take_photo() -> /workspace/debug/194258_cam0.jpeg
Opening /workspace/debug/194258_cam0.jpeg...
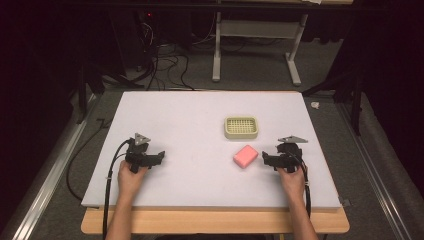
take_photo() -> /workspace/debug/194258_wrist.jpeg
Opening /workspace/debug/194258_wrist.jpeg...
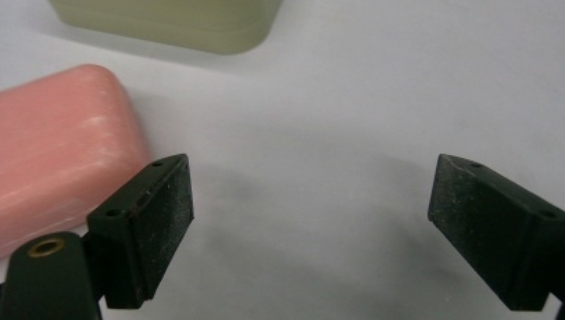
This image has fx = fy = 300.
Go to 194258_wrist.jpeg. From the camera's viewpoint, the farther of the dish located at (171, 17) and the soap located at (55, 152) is the dish.
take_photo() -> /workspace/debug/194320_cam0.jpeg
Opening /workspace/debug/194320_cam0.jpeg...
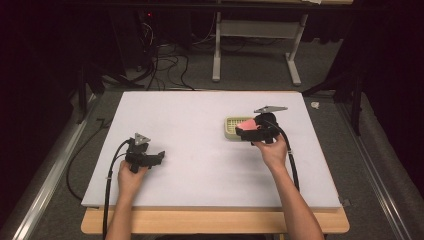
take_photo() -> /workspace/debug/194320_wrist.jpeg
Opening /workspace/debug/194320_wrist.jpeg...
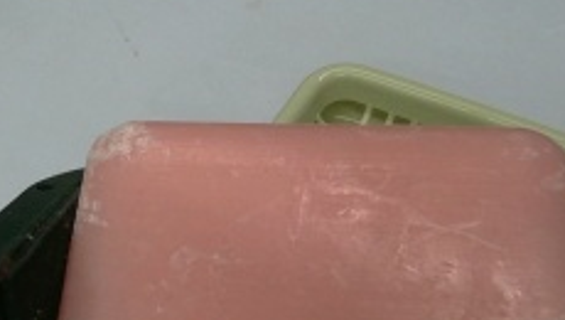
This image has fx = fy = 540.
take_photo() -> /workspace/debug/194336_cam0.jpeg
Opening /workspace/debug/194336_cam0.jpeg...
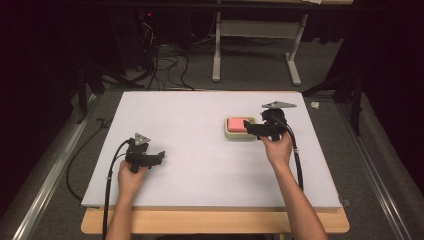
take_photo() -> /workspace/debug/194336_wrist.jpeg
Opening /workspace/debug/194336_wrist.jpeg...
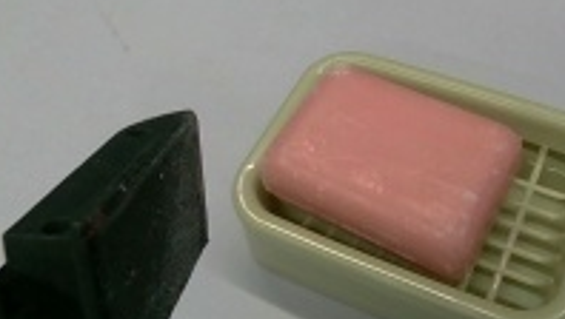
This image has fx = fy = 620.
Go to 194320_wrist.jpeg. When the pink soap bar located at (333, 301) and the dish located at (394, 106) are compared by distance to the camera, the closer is the pink soap bar.
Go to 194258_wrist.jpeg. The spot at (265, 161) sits 12.3 centimetres from the camera.
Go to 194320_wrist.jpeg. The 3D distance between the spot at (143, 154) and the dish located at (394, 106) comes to 15.7 centimetres.
